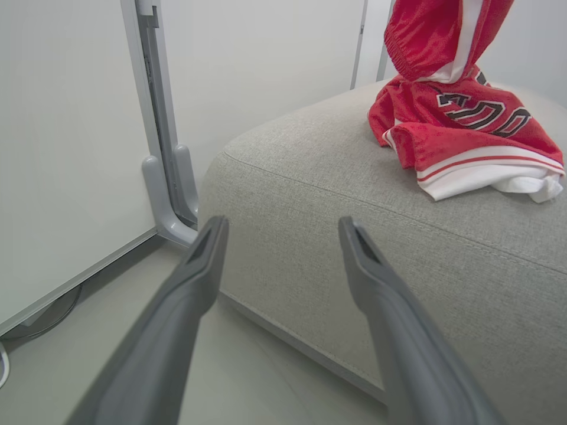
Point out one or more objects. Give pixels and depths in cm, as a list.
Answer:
- grey seat (446, 284): 25.1 cm
- white striped hem (476, 172): 26.2 cm

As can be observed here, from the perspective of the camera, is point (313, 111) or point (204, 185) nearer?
point (204, 185)

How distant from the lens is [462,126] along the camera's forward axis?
0.28m

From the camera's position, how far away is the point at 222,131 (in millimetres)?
748

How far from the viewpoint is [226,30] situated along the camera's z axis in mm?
641

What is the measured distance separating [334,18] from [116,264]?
1.08 metres

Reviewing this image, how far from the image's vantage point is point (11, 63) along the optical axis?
358mm

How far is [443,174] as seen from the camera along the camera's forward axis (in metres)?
0.27

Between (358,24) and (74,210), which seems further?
(358,24)

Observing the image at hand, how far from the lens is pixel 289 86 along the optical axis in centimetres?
93.7

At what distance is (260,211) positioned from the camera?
0.35 m

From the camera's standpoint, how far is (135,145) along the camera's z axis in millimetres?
555

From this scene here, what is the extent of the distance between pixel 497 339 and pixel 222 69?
70.5 centimetres

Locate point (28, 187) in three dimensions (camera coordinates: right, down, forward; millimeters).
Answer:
(-379, -37, 424)

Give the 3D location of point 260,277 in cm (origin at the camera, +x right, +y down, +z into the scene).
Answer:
(-3.1, 8.7, 38.9)

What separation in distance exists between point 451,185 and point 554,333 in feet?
0.47

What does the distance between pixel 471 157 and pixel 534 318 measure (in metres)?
0.15

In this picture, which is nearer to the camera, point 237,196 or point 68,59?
point 237,196
